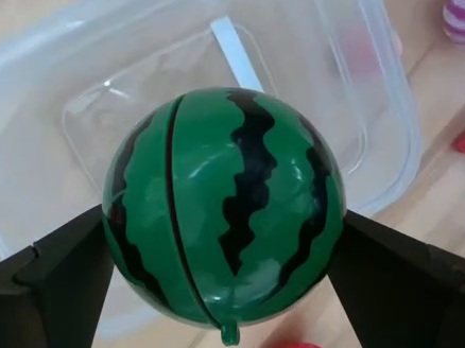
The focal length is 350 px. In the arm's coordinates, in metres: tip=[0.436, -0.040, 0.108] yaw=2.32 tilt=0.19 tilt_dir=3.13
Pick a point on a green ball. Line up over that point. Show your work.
Green ball: pixel (223, 203)
Spot straight below the gripper: (221, 220)
Error right in the picture: about -0.007 m
Error up in the picture: about 0.017 m
Picture right, in the arm's axes = (cos(yaw), sin(yaw)) = (cos(2.32), sin(2.32)) = (-0.681, 0.732)
Picture up, in the arm's axes = (-sin(yaw), cos(yaw)) = (-0.732, -0.681)
Move = error right * picture right + error up * picture up = -0.007 * (-0.681, 0.732) + 0.017 * (-0.732, -0.681) = (-0.008, -0.017) m
Target = tip + move = (0.436, -0.040) + (-0.008, -0.017) = (0.428, -0.057) m
Distance to move = sqrt((-0.008)^2 + (-0.017)^2) = 0.019 m
Lined up before the move (within 0.02 m)? 0.019 < 0.02, so yes
